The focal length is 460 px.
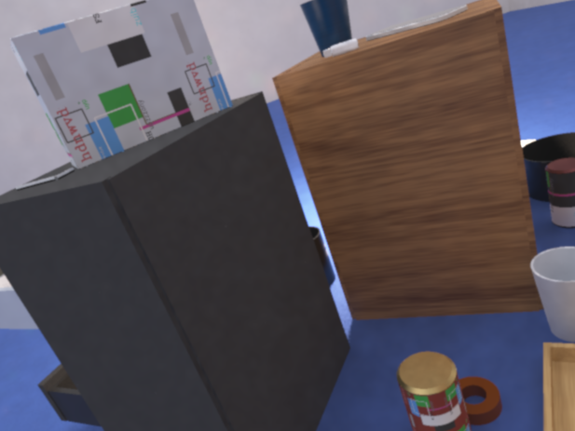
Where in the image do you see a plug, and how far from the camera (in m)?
(341,48), 0.673 m

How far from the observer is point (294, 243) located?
2.145ft

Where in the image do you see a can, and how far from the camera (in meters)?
(433, 397), 0.492 meters

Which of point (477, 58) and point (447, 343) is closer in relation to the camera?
point (477, 58)

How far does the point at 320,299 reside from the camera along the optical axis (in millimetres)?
702

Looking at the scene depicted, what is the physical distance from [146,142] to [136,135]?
0.64 inches

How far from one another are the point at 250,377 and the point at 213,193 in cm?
21.4

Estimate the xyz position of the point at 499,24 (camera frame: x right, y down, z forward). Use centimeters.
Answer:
(25.9, -23.3, 56.4)

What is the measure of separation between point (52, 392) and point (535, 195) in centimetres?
99.9

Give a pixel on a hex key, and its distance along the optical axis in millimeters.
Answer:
[46, 181], 491 millimeters

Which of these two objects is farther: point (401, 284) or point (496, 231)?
point (401, 284)

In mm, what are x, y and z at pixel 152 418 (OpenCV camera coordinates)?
(-158, 237, 541)

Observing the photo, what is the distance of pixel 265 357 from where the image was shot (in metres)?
0.56

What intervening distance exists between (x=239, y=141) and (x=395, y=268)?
361 millimetres

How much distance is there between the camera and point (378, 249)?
76.0 centimetres

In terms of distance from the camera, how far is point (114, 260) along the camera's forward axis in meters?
0.43

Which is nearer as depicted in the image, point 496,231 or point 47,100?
point 47,100

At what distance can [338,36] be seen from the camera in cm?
71.4

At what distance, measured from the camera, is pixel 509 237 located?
0.68 meters

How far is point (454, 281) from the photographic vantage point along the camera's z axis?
0.74m
